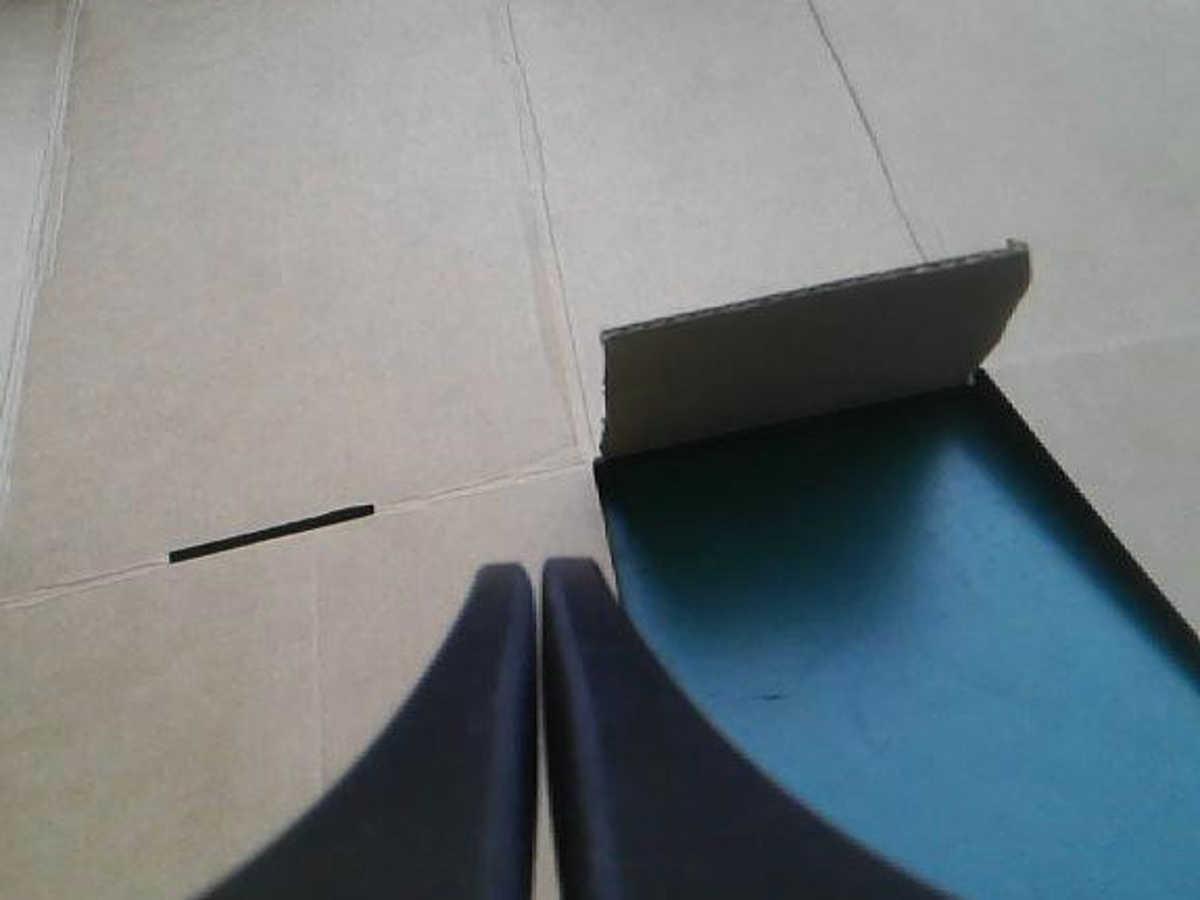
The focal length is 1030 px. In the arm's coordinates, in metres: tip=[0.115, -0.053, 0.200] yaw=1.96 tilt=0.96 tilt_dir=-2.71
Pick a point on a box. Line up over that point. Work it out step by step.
Box: pixel (282, 291)
Going straight down, the gripper lands at: (579, 846)
Error right in the image ≈ -0.087 m
Error up in the image ≈ 0.168 m
Image right, in the arm's axes = (cos(yaw), sin(yaw)) = (cos(1.96), sin(1.96)) = (-0.379, 0.925)
Image up, in the arm's axes = (-sin(yaw), cos(yaw)) = (-0.925, -0.379)
Move = error right × image right + error up × image up = -0.087 × (-0.379, 0.925) + 0.168 × (-0.925, -0.379) = (-0.122, -0.144) m
New position = tip + move = (0.115, -0.053) + (-0.122, -0.144) = (-0.007, -0.197) m
Distance to move = √((-0.122)² + (-0.144)²) = 0.189 m
Lined up before moving (within 0.02 m)? 0.189 ≥ 0.02, so no
